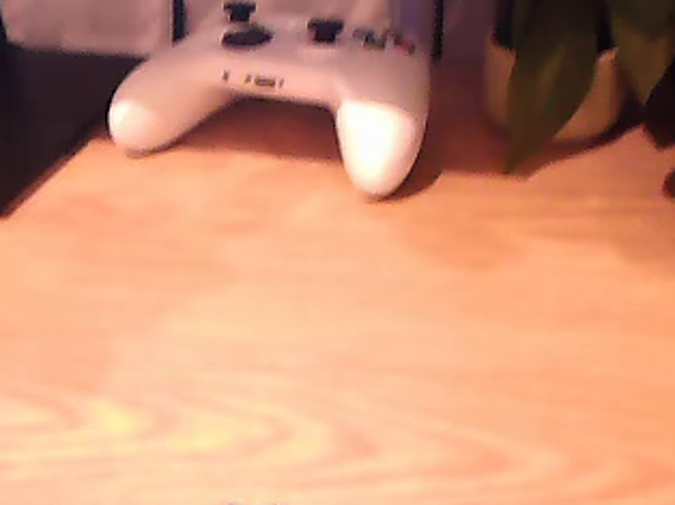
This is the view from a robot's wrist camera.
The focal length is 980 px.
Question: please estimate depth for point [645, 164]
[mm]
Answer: 459mm

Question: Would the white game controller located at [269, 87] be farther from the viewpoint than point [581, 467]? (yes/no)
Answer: yes

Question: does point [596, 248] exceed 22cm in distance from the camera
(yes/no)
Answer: yes

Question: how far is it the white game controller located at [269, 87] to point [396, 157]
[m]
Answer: 0.076m

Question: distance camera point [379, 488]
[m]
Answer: 0.290m

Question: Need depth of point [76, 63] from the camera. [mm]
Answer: 571mm

